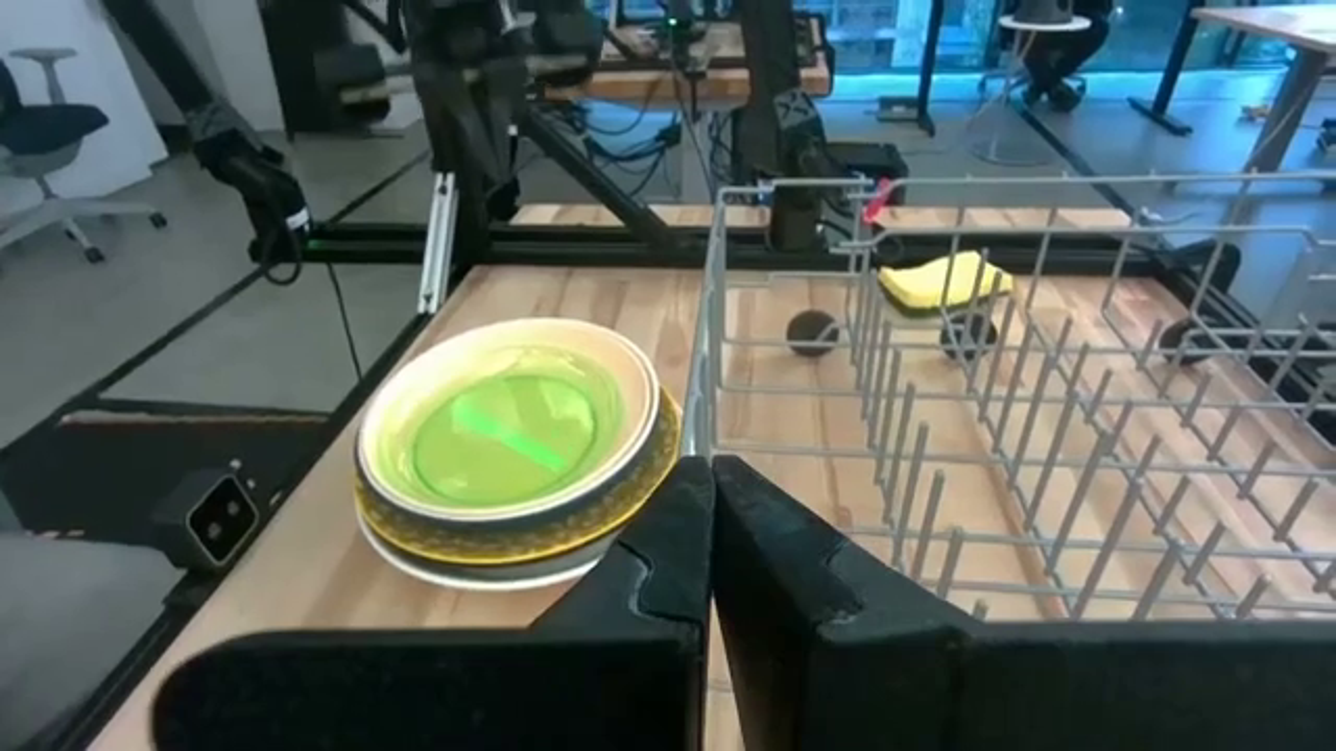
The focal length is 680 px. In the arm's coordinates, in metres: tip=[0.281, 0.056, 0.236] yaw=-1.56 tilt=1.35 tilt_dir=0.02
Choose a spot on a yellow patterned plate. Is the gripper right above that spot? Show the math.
Yellow patterned plate: pixel (428, 539)
Spot straight below the gripper: below the picture
Error right in the picture ~ -0.153 m
Error up in the picture ~ 0.183 m
Picture right, in the arm's axes = (cos(yaw), sin(yaw)) = (cos(-1.56), sin(-1.56)) = (0.011, -1.000)
Picture up, in the arm's axes = (-sin(yaw), cos(yaw)) = (1.000, 0.011)
Move = error right * picture right + error up * picture up = -0.153 * (0.011, -1.000) + 0.183 * (1.000, 0.011) = (0.181, 0.155) m
New position = tip + move = (0.281, 0.056) + (0.181, 0.155) = (0.462, 0.211) m
Length of the move = sqrt(0.181**2 + 0.155**2) = 0.238 m
Lined up (within 0.02 m)? 0.238 >= 0.02, so no
